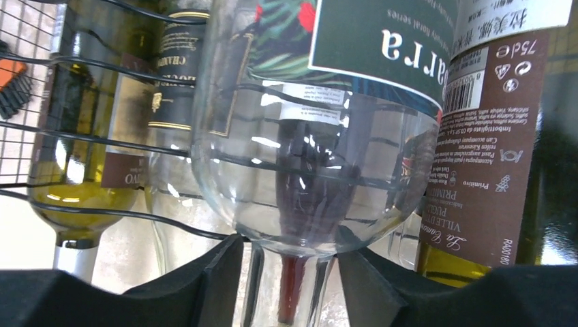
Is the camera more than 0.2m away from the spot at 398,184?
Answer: nope
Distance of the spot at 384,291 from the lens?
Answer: roughly 0.069m
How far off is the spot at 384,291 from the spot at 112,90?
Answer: roughly 0.226m
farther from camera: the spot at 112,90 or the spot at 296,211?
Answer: the spot at 112,90
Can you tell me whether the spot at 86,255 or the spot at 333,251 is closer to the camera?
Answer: the spot at 333,251
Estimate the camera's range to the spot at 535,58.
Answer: roughly 0.094m
